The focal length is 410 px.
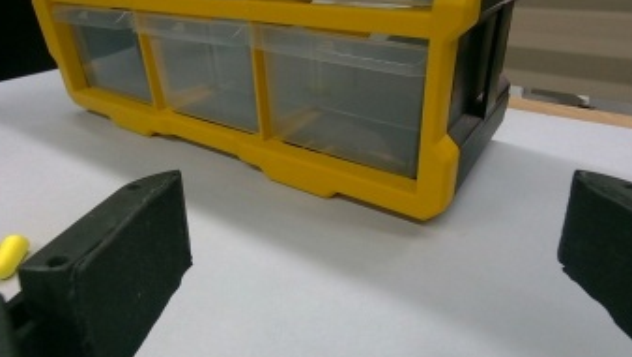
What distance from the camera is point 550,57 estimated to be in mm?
1207

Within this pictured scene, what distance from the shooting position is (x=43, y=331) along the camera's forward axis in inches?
2.49

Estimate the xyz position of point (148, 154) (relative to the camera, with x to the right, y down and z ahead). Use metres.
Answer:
(-0.135, -0.020, 0.336)

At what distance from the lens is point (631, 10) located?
40.94 inches

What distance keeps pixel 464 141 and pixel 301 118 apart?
10.5 centimetres

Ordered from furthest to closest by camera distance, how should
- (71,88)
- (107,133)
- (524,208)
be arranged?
(71,88)
(107,133)
(524,208)

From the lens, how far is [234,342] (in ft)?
0.575

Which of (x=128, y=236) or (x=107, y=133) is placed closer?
(x=128, y=236)

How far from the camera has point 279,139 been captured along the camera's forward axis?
11.33 inches

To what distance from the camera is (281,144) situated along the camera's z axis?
28.3cm

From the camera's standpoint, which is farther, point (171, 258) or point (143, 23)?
point (143, 23)

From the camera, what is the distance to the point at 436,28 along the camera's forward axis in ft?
0.590

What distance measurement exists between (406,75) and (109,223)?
0.174m

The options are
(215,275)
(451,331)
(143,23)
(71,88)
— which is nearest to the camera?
(451,331)

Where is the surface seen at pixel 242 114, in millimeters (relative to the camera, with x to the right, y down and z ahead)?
(-54, -47, 304)

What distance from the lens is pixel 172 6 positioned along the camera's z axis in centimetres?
28.0

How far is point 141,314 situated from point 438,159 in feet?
0.540

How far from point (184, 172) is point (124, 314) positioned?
24.3 cm

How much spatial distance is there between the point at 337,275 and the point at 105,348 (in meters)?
0.146

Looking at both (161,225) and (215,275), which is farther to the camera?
(215,275)

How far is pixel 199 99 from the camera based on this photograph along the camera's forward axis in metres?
0.325

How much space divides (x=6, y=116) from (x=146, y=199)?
44.4 cm

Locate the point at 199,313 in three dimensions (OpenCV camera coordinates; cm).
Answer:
(-5.3, 6.1, 19.1)
